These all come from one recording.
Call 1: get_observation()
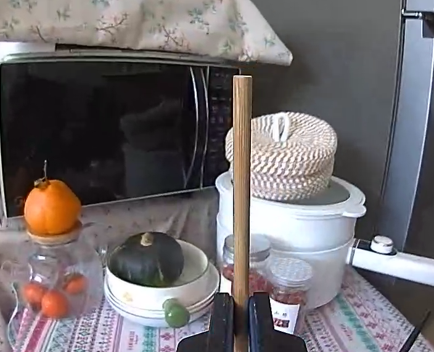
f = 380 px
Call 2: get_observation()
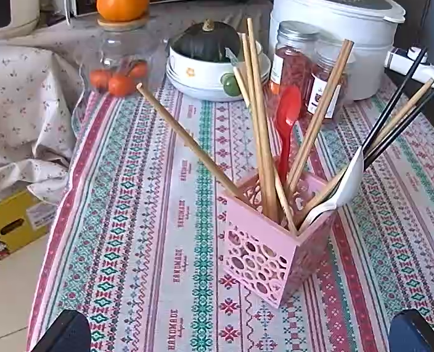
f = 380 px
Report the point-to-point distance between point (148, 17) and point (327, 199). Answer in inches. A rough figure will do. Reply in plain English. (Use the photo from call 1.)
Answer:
Roughly 16 inches in a straight line.
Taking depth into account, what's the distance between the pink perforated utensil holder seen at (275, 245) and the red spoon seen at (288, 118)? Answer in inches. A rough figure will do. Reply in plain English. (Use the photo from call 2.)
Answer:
~4 inches
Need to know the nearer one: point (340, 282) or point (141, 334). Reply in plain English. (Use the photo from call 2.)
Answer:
It's point (141, 334).
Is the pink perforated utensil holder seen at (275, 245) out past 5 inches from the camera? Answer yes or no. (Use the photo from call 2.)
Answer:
Yes
